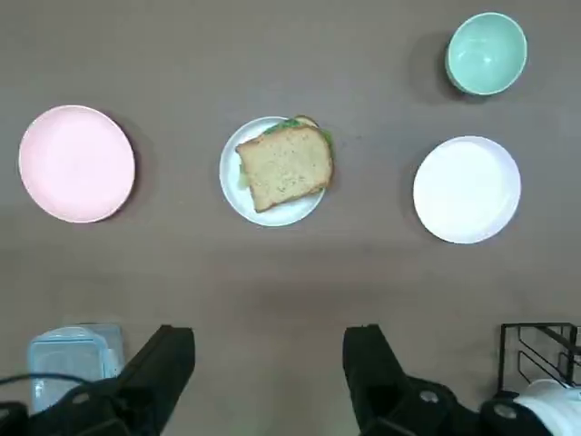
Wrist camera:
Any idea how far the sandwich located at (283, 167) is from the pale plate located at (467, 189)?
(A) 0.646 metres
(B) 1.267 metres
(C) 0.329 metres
C
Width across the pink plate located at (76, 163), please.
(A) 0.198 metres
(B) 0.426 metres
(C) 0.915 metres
A
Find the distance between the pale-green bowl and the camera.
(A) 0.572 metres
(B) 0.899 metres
A
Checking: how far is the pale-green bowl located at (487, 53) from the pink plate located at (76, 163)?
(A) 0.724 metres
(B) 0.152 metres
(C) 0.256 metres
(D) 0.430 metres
A
